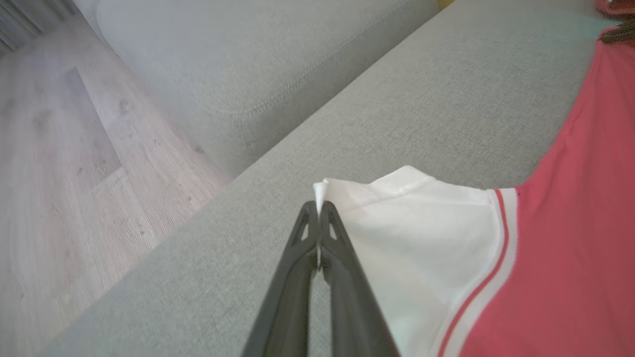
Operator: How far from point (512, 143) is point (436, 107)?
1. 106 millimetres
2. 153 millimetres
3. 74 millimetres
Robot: 3
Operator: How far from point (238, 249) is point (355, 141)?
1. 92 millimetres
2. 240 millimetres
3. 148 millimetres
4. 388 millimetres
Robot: 3
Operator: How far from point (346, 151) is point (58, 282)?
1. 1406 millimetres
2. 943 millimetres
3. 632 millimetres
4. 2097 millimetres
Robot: 2
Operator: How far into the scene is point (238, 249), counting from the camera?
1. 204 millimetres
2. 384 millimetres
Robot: 1
